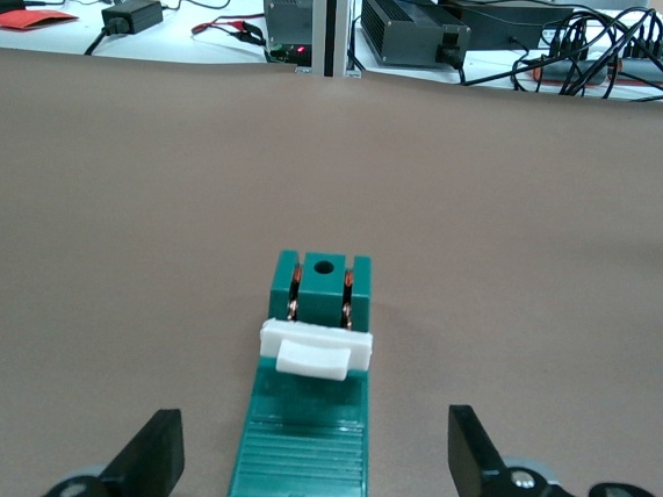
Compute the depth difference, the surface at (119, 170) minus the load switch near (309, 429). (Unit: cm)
18.7 centimetres
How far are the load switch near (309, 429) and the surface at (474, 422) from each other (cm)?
5.3 centimetres
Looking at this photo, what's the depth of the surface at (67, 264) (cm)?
25.1 centimetres
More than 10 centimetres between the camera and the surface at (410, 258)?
yep
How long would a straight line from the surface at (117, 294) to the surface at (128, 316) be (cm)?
1.9 centimetres
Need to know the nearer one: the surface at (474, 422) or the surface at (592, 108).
the surface at (474, 422)
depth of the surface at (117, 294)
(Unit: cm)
23.4 centimetres
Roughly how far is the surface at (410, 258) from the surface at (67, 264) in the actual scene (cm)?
19.3 centimetres
